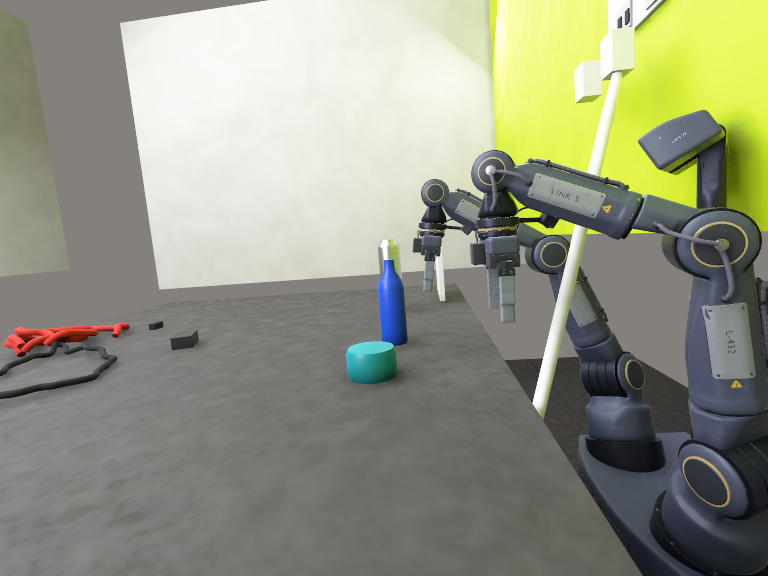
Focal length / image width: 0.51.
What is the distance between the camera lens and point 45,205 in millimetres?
4247

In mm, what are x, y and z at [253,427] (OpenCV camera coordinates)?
(-208, 222, 637)

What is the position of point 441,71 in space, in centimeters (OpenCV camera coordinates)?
(44.0, -165.6, 306.1)

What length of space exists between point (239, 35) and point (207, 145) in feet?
2.932

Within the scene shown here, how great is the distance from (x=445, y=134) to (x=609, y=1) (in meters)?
2.003

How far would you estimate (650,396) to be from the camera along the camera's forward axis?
3085 mm

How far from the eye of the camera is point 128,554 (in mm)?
384

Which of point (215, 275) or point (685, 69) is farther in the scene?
point (215, 275)

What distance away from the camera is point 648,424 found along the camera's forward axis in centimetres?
90.1

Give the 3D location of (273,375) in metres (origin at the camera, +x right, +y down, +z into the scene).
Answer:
(-0.246, 0.195, 0.890)

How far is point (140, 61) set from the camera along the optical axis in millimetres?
3286

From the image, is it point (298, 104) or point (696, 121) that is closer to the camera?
point (696, 121)

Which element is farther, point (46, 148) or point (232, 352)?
point (46, 148)

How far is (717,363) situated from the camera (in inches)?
21.34

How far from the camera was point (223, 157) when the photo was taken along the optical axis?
331.8 centimetres

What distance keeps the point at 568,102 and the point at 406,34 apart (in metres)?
2.008

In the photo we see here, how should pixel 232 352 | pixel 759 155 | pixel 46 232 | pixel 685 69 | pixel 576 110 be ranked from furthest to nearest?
pixel 46 232 > pixel 576 110 > pixel 232 352 > pixel 685 69 > pixel 759 155

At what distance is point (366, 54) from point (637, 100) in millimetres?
2553

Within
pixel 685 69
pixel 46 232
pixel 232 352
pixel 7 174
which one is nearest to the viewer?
pixel 685 69

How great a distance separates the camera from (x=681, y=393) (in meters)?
3.094

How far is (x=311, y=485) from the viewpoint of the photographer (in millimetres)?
471

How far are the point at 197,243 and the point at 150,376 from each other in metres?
2.755

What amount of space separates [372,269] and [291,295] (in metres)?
1.091
